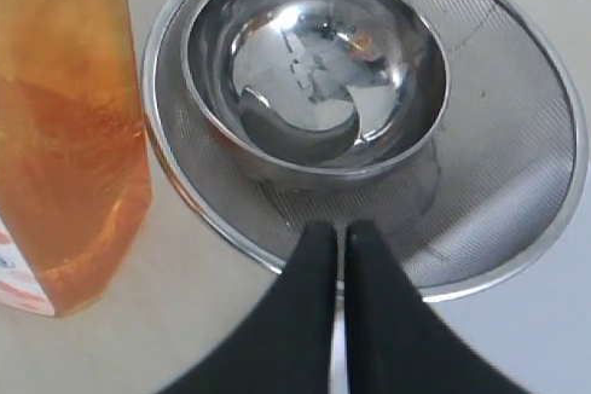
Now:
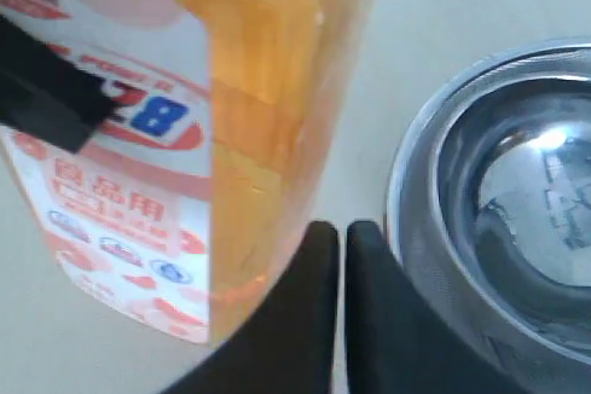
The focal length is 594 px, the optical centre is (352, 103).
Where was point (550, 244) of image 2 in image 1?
[300, 104]
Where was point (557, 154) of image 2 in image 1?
[294, 30]
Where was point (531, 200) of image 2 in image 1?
[280, 72]
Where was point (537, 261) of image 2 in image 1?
[292, 118]
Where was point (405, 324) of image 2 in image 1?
on the gripper
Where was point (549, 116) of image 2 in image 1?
out of view
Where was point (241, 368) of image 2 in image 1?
on the gripper
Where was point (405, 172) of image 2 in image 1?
[163, 66]
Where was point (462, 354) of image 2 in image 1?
on the gripper
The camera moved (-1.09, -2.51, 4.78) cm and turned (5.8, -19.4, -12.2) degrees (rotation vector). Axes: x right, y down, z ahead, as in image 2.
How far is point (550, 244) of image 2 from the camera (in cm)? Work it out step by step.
Same point in image 1: (300, 104)
Lens distortion: small
With the camera's turn undone = (300, 104) rotated by (-5.8, 19.4, 12.2) degrees = (498, 176)
Shift in y = 176 - 244 = -68 px
Pixels from centre = 176 - 103 = 73 px
Depth = (focal length · move down - pixels from centre · move ahead) / shift = (594 · (-2.51) - 73 · 4.78) / (-68) = (-1490.94 - 348.94) / (-68) = -1839.88 / (-68) = 27.1 cm
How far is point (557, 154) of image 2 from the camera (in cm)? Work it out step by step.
Same point in image 1: (294, 30)
Lens distortion: small
With the camera's turn undone = (294, 30) rotated by (-5.8, 19.4, 12.2) degrees = (507, 100)
Shift in y = 100 - 154 = -54 px
Pixels from centre = 100 - 103 = -3 px
Depth = (focal length · move down - pixels from centre · move ahead) / shift = (594 · (-2.51) - (-3) · 4.78) / (-54) = (-1490.94 - (-14.34)) / (-54) = -1476.6 / (-54) = 27.3 cm
